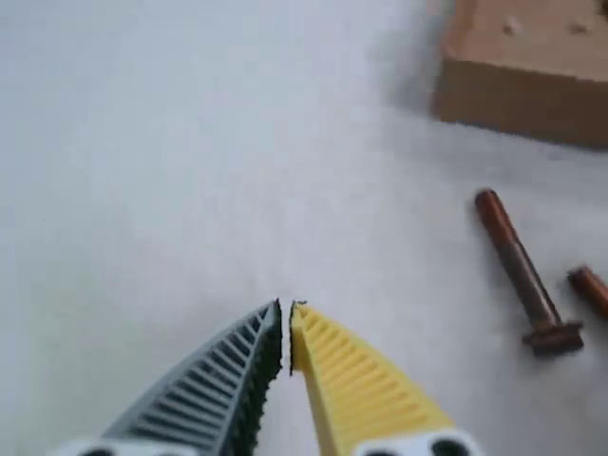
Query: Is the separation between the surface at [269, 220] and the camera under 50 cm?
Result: yes
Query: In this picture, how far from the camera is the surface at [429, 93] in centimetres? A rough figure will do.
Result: 24 cm
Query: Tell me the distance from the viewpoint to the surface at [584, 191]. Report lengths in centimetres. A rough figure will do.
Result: 20 cm
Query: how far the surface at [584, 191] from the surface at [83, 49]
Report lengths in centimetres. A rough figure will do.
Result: 34 cm
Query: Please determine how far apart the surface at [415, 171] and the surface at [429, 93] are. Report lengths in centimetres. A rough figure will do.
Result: 5 cm
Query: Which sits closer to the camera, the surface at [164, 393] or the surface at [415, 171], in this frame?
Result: the surface at [164, 393]
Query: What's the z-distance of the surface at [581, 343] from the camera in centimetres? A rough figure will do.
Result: 15 cm
